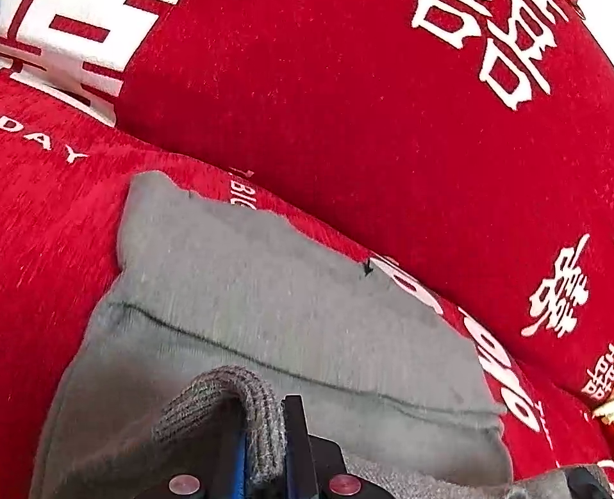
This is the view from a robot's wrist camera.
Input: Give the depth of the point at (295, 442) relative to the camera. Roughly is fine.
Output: Around 0.09 metres.
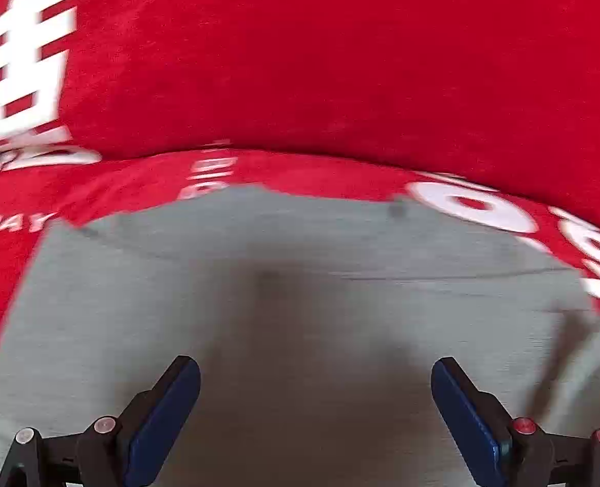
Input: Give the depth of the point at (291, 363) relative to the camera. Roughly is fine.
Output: Around 0.15 metres.
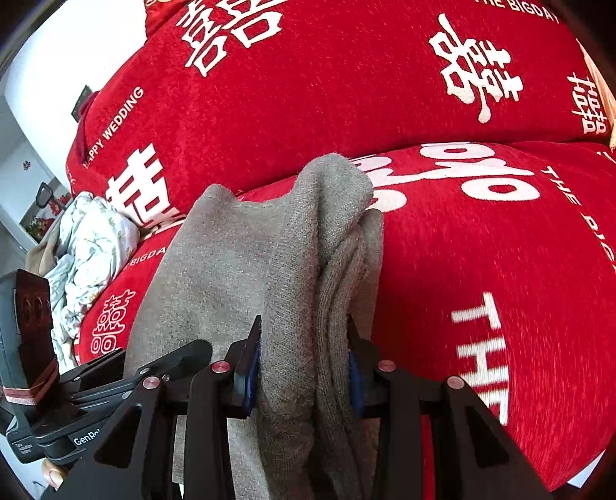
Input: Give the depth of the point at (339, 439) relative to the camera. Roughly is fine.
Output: Around 0.07 metres.
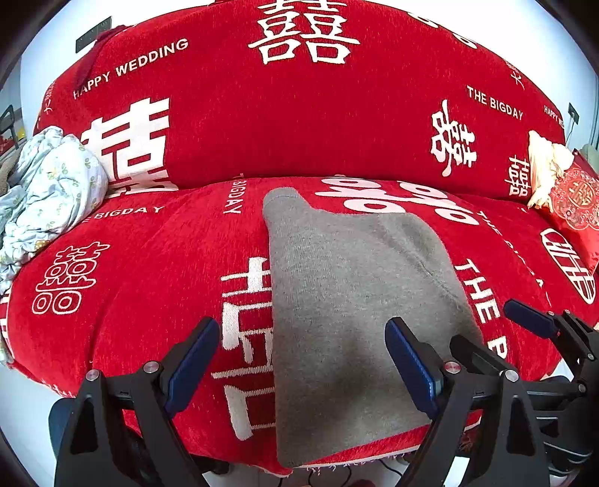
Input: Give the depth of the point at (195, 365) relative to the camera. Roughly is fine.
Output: Around 0.08 metres.
